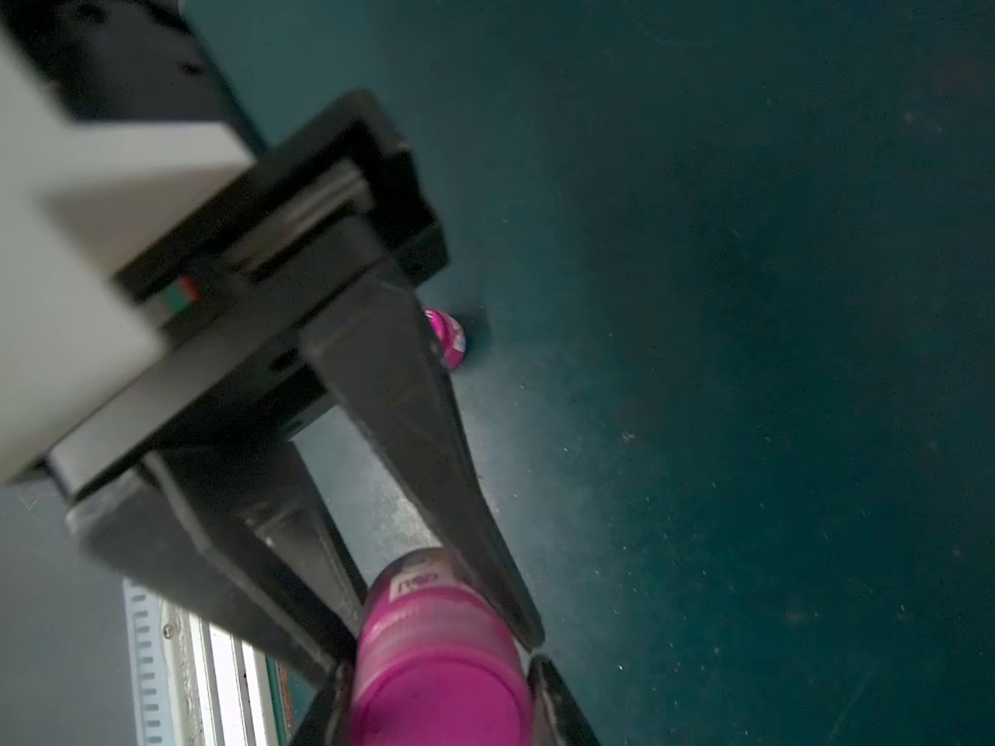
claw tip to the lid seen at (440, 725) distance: 1.5cm
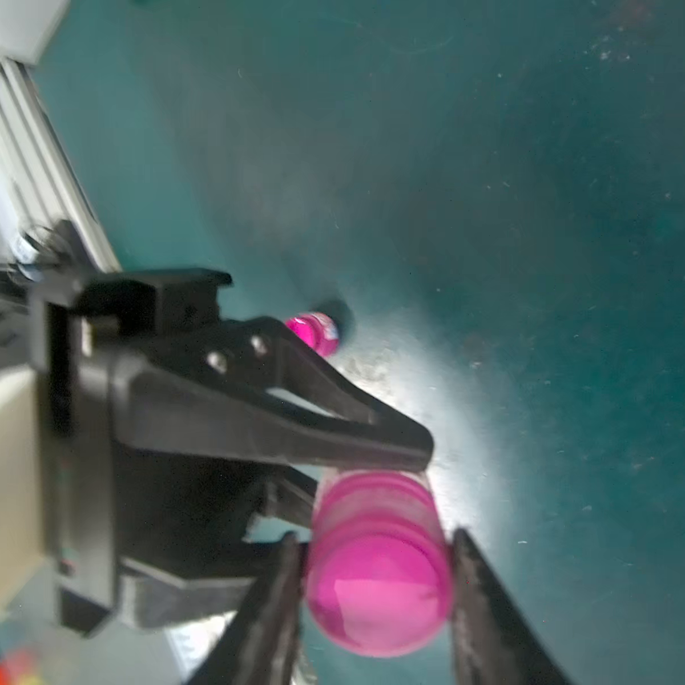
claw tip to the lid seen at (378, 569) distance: 1.1cm
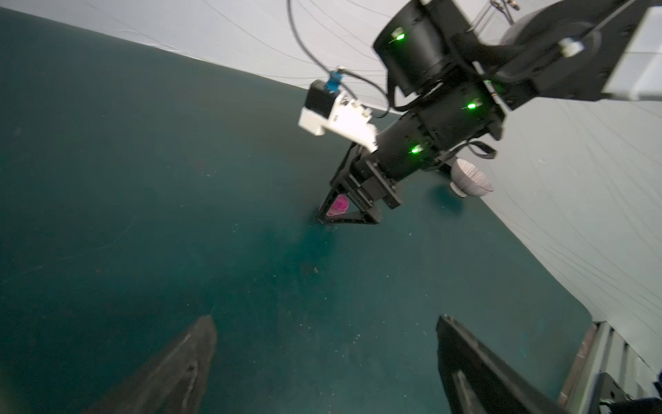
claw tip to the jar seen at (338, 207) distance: 22.5cm
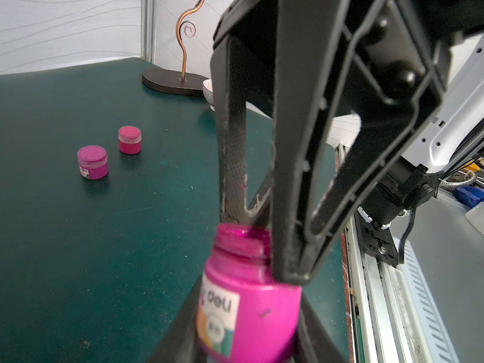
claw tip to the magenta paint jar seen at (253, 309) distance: 3.8cm
